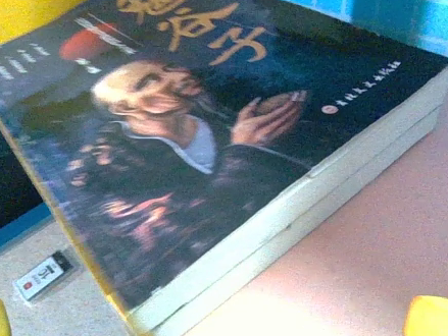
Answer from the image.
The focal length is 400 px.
(1) What depth would a depth sensor at the camera report for the pink top board at pixel (341, 258) in millimeters?
Solution: Somewhere near 138 mm.
(2) Range to pixel (324, 312) in millimeters?
Solution: Maybe 125 mm.
(3) What's the range from the camera to pixel (385, 304) in millimeters?
Solution: Depth: 124 mm.
(4) Give the depth of pixel (189, 31) relative to the camera. (Unit: millimeters)
Solution: About 207 mm.
(5) Has pixel (99, 86) got more than 300 mm of space between it and the camera? Yes or no?
Solution: no
(6) Give an estimate of the distance between the pink top board at pixel (341, 258) and pixel (413, 114). (Unit: millimeters)
Solution: Roughly 63 mm.
